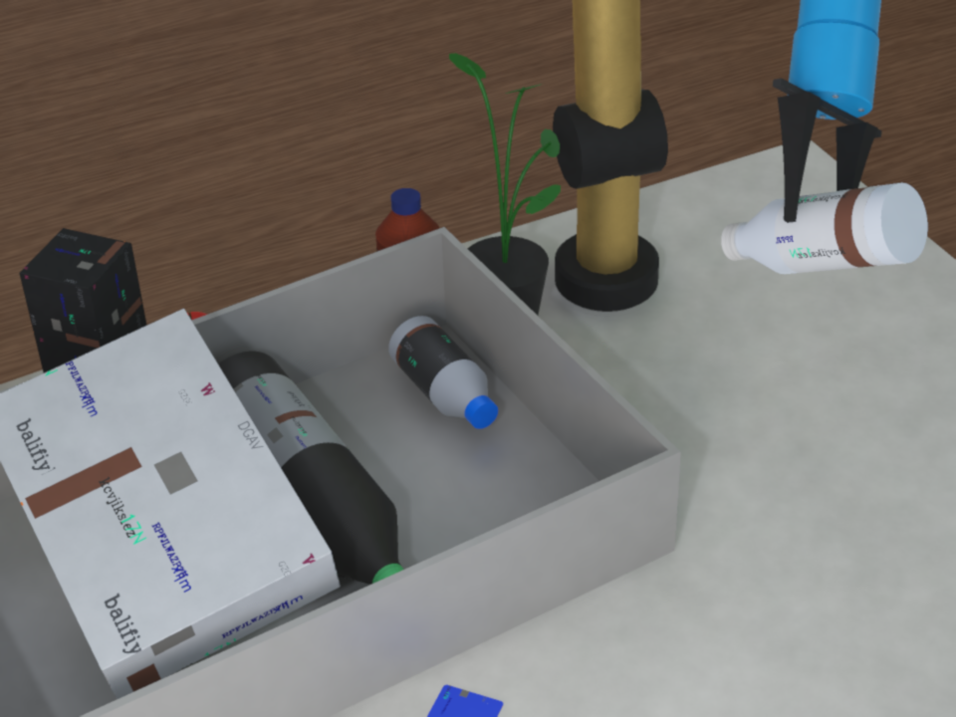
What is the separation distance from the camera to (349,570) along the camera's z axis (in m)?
1.497

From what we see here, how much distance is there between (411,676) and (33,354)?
1985 mm

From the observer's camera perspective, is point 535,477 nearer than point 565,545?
No

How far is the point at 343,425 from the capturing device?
170.9cm

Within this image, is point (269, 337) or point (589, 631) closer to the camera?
point (589, 631)

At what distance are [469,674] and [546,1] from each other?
3.041m

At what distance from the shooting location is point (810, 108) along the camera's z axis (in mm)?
1338

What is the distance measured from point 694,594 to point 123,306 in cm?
59.6

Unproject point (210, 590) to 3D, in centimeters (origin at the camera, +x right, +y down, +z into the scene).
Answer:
(-20.9, 18.1, 136.5)

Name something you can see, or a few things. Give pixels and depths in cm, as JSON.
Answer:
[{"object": "box", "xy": [158, 503], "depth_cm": 141.6}]

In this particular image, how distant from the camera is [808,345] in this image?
1.794 metres

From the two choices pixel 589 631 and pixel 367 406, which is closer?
pixel 589 631

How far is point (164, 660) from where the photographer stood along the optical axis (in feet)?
4.480

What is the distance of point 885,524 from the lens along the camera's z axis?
1592 millimetres

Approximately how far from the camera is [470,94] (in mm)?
3953

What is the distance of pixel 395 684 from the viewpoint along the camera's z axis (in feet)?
4.799

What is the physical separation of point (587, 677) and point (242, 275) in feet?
6.897

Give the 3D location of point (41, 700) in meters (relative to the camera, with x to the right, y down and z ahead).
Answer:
(-0.363, 0.284, 1.453)
